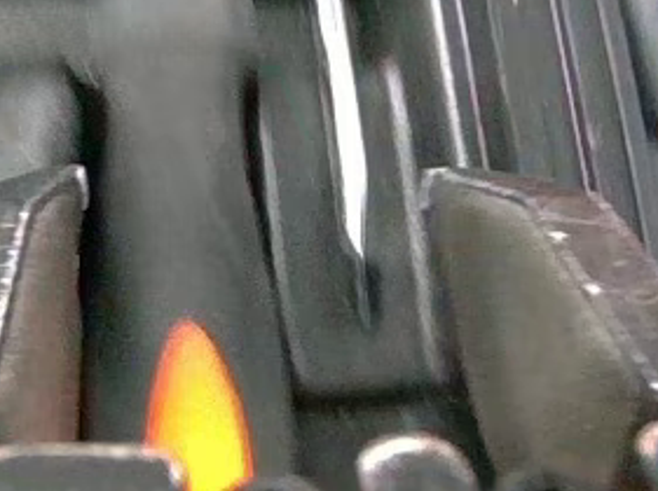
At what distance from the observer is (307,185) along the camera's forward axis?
120mm

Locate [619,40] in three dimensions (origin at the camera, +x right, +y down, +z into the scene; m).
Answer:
(0.038, -0.028, 0.128)

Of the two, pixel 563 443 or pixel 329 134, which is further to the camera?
pixel 329 134

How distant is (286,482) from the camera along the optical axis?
0.060m

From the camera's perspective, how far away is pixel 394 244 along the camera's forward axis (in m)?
0.121

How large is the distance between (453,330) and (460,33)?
1.50 inches

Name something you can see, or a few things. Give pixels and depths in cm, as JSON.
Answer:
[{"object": "screwdriver", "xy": [172, 202], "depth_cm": 10.7}]

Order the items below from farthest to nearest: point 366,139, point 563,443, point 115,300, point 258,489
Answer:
point 366,139 > point 115,300 > point 563,443 > point 258,489

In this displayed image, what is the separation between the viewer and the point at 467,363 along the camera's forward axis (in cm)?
11.0

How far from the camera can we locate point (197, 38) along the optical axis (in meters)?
0.114

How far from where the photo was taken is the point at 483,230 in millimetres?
103

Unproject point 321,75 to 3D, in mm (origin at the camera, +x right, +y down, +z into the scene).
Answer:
(-1, -23, 125)

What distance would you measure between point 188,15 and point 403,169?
0.035m

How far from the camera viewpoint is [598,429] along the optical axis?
0.075 meters

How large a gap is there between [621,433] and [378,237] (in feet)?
0.175

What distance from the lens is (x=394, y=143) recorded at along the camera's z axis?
0.411ft

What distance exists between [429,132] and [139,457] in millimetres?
74

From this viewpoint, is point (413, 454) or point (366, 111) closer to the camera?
point (413, 454)
